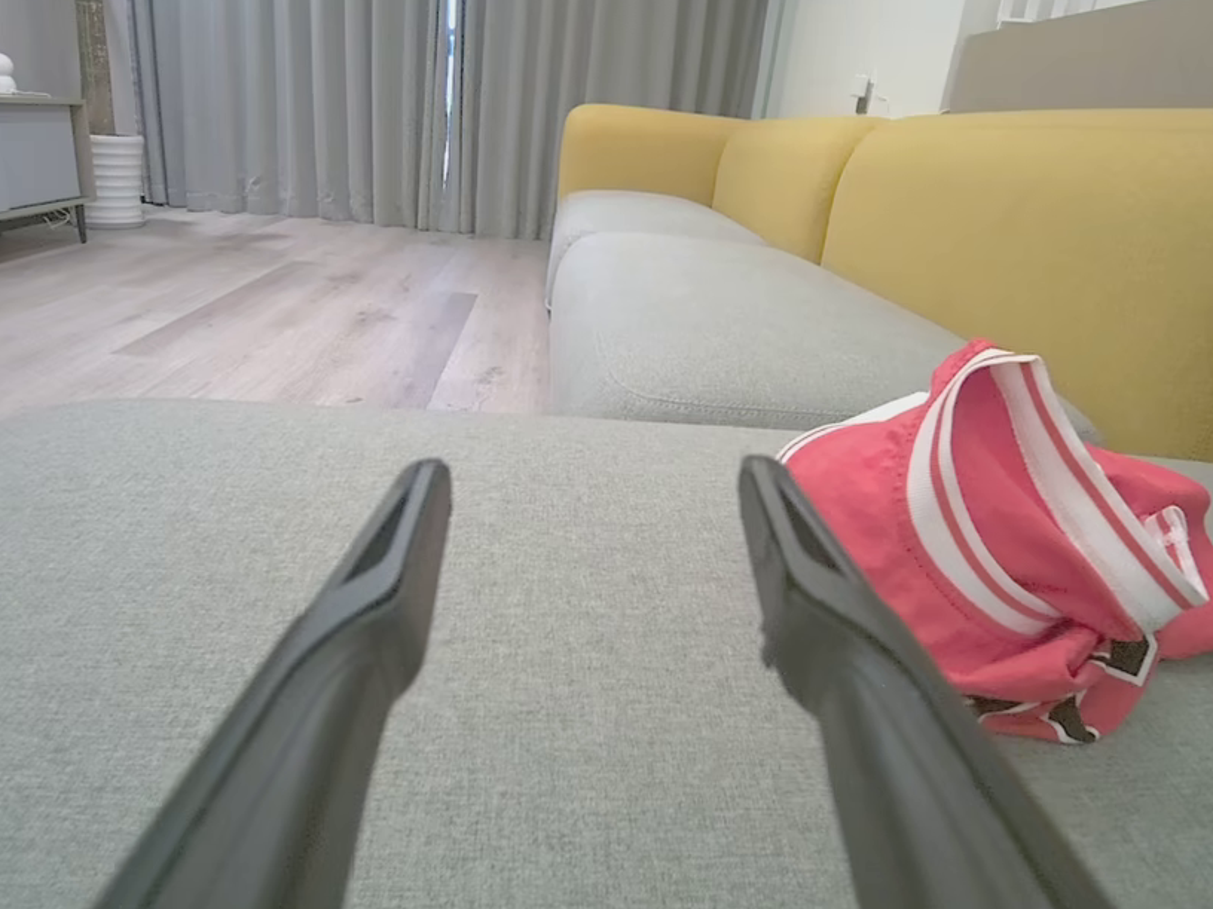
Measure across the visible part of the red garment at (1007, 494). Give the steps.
True span: about 14.1 cm
Endpoints: (932, 388), (1142, 685)
Apparent span = sqrt((1142 - 932)^2 + (685 - 388)^2) = 364 px
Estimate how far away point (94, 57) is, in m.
2.782
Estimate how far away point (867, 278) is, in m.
1.484
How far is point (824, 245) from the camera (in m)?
1.736
